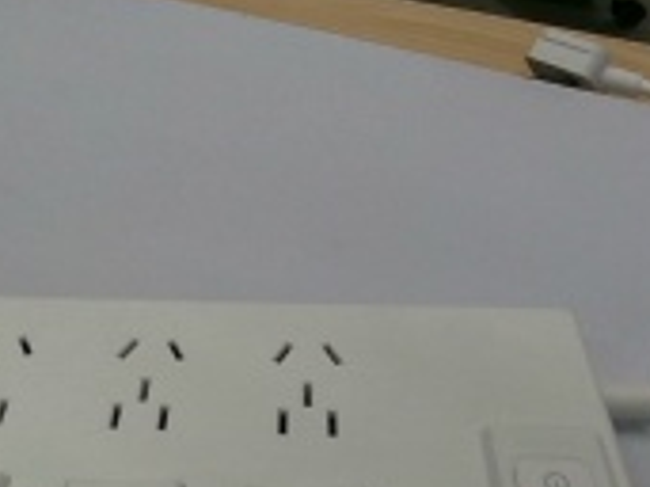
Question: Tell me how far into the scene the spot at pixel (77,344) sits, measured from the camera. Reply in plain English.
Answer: Close to 23.2cm.

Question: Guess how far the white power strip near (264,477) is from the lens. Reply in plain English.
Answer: Roughly 20.3cm.

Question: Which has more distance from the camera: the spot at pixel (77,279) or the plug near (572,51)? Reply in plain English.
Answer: The plug near (572,51).

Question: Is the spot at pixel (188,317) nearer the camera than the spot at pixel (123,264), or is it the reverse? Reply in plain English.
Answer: Closer: the spot at pixel (188,317)

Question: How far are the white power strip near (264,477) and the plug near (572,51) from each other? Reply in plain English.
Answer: ~27.4cm

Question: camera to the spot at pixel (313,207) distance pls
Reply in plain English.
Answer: About 31.9cm.

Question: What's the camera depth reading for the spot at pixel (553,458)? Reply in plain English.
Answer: Its depth is about 20.9cm.

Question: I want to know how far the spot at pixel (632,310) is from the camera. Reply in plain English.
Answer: Depth: 28.3cm.

